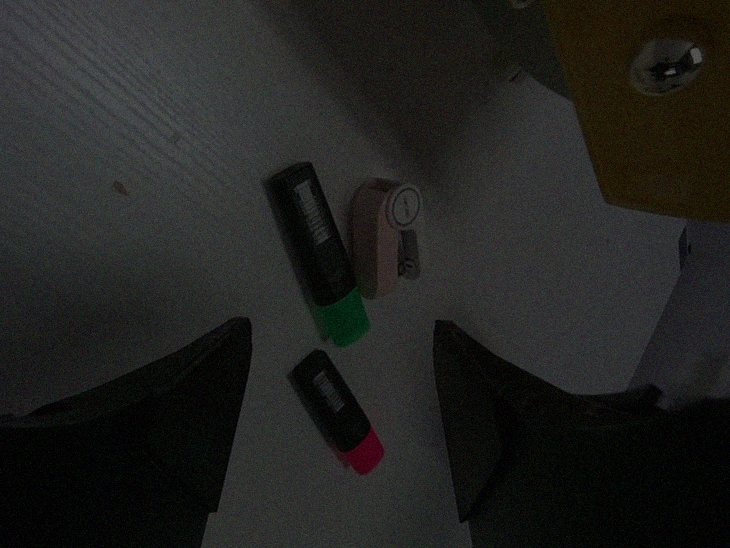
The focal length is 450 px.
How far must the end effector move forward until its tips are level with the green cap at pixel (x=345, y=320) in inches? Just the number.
2.3
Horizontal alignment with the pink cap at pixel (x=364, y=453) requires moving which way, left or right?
right
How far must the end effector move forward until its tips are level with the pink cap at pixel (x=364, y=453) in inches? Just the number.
0.6
